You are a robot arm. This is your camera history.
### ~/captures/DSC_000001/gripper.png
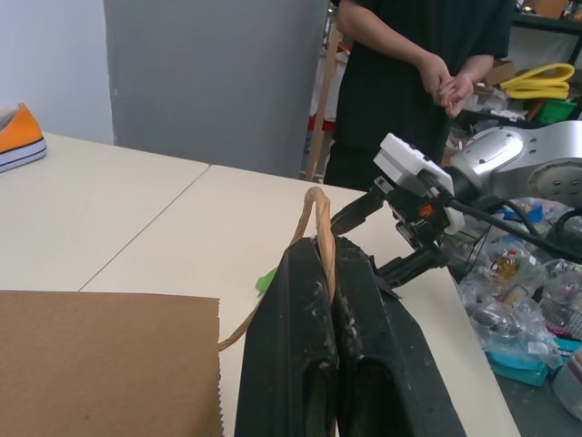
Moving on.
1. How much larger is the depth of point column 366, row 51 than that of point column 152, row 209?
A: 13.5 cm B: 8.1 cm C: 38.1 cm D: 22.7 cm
C
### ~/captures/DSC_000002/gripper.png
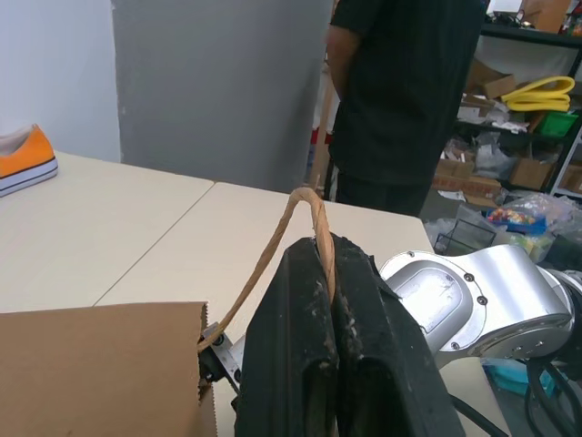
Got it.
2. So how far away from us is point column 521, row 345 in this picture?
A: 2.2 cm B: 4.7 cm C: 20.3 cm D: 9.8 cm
C
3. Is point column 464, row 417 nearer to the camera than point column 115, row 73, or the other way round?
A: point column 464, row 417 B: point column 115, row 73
A
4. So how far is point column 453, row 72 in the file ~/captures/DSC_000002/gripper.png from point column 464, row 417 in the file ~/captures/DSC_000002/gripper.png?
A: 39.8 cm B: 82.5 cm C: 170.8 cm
B
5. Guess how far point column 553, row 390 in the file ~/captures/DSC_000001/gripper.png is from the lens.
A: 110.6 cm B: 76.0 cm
A
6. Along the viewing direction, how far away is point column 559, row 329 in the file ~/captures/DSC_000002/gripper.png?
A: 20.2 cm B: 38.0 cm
A
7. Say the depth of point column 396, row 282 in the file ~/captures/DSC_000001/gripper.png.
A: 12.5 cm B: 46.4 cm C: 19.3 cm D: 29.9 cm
D
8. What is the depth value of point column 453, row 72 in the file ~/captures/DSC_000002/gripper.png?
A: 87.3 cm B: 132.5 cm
A
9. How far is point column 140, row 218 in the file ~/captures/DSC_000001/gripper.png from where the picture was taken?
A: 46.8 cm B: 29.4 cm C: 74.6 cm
A
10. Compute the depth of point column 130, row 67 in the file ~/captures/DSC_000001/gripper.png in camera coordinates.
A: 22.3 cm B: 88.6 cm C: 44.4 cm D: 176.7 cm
B
